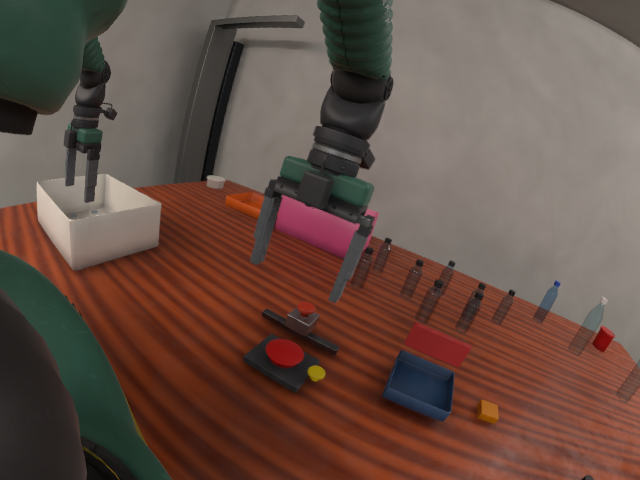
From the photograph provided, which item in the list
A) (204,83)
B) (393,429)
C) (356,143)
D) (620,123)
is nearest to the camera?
(356,143)

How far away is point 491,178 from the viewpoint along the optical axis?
145.7 centimetres

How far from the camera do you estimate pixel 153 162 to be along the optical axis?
2.002 m

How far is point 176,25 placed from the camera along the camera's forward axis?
1.579 meters

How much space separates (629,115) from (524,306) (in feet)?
4.643

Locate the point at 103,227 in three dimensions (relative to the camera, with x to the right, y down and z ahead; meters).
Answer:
(-0.515, -0.030, 0.570)

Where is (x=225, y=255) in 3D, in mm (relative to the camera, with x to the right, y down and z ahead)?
(-281, 46, 845)

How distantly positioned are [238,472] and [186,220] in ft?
2.927

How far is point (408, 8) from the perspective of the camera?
4.594 ft

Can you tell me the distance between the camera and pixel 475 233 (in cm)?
155.9

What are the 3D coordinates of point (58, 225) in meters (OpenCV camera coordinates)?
(-0.644, -0.036, 0.525)

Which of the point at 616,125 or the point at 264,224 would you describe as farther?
the point at 616,125

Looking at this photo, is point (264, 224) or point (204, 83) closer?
point (264, 224)

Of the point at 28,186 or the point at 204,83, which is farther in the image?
the point at 204,83

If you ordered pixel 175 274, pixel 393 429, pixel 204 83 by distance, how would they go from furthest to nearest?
1. pixel 204 83
2. pixel 175 274
3. pixel 393 429

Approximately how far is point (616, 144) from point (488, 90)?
894 millimetres

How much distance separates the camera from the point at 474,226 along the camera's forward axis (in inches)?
61.19

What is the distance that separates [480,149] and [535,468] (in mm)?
1550

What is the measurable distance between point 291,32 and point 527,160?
1.777m

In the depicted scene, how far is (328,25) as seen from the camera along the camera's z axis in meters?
0.220

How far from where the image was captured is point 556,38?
105.6 centimetres

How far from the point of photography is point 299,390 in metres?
0.459

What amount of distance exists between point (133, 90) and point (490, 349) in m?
2.389
